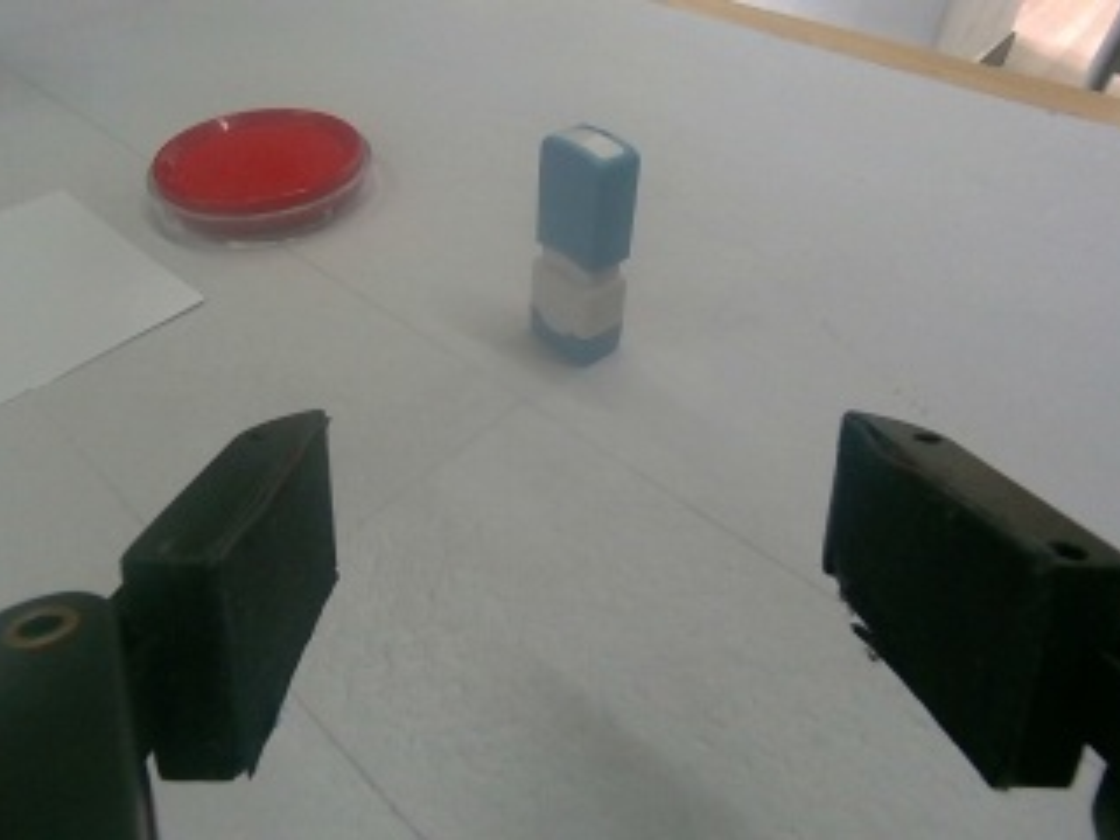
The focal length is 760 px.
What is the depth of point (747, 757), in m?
0.140
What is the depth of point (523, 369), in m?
0.216
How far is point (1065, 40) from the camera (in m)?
2.053
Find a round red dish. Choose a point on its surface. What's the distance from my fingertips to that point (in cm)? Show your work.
Where the fingertips would meet: at (573, 463), depth ≈ 11.2 cm
Round red dish: at (260, 169), depth ≈ 27.4 cm
Ahead = object depth - fingertip depth = 27.4 - 11.2 = 16.2 cm
Right of the fingertips ≈ -10.0 cm
Down from the fingertips ≈ -9.7 cm
Total distance = sqrt(ahead^2 + right^2 + down^2) = sqrt(16.2^2 + (-10.0)^2 + (-9.7)^2) = 21.4 cm
